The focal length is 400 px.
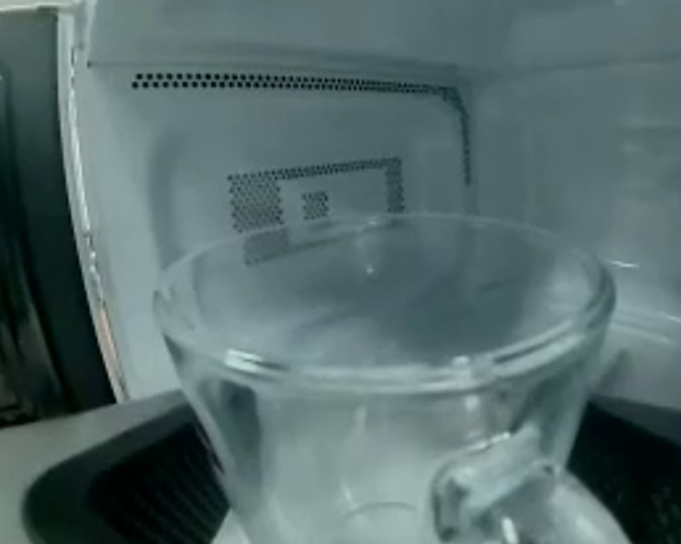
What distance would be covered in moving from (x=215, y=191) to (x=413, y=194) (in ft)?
0.497

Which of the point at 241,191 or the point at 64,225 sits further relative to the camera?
the point at 241,191

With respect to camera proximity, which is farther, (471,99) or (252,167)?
(471,99)

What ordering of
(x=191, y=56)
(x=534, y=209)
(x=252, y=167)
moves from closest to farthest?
(x=191, y=56) < (x=252, y=167) < (x=534, y=209)

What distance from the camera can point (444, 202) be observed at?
11.93 inches

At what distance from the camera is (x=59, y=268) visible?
165 mm

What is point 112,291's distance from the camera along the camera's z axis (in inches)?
6.69

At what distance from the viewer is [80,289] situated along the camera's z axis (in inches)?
6.74

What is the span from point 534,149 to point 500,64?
66mm

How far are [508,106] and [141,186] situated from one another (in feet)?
0.799

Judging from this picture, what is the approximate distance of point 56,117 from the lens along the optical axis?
0.147 metres

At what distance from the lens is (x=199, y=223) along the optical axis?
0.206m

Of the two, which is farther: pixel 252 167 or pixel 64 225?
pixel 252 167

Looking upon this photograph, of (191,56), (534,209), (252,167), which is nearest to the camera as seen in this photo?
(191,56)

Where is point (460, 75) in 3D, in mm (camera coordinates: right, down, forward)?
(85, -140, 253)

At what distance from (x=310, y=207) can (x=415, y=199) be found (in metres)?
0.092

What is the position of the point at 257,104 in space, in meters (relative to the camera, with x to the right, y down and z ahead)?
(-0.045, -0.085, 0.193)

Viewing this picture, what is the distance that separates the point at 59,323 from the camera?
17.0 centimetres

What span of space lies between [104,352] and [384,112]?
21.0 cm

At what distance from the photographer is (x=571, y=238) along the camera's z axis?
10.01 inches

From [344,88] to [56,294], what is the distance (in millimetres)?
182

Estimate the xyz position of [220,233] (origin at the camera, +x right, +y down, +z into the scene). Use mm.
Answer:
(-67, -20, 222)

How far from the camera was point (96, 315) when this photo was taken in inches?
6.88
